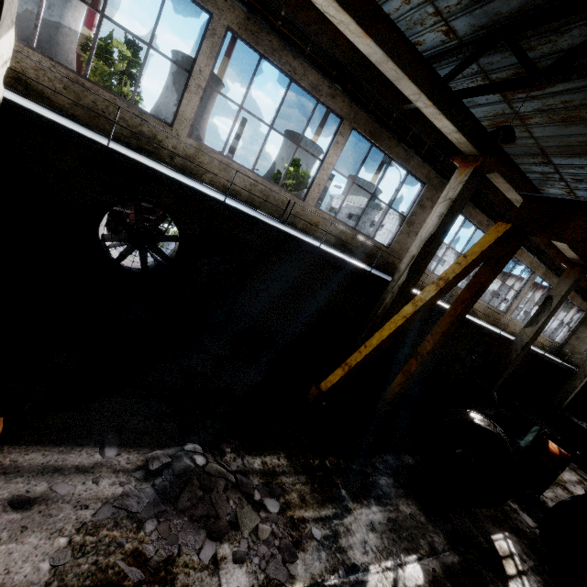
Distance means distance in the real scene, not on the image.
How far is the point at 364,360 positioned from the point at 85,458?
19.5ft

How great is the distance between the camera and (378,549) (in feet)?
17.0

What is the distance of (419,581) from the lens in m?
5.00

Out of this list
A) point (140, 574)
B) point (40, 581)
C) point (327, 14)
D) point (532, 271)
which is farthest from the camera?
point (532, 271)

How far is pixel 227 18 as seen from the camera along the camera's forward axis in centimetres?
679

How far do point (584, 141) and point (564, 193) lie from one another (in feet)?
11.8

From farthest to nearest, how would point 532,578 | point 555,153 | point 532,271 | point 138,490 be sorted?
1. point 532,271
2. point 555,153
3. point 532,578
4. point 138,490

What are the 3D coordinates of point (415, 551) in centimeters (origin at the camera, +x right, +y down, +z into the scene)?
(230, 486, 552)

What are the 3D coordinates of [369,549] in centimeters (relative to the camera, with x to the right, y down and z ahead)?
(132, 446, 510)

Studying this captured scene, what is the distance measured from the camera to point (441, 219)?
764cm

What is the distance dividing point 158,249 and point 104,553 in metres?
6.71

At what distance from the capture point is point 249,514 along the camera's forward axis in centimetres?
466

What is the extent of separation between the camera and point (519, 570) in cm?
634

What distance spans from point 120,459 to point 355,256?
8.96 m

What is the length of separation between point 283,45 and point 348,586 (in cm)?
1111

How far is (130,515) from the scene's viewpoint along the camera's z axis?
3918mm

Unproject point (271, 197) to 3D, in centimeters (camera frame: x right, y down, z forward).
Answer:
(-65, -289, 885)

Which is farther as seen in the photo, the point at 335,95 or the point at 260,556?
the point at 335,95

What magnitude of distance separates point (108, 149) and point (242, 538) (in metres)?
6.54

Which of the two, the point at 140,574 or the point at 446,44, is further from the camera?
the point at 446,44

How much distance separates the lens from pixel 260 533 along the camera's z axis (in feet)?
14.7

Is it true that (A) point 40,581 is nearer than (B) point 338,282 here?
Yes

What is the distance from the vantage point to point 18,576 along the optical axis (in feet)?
9.83
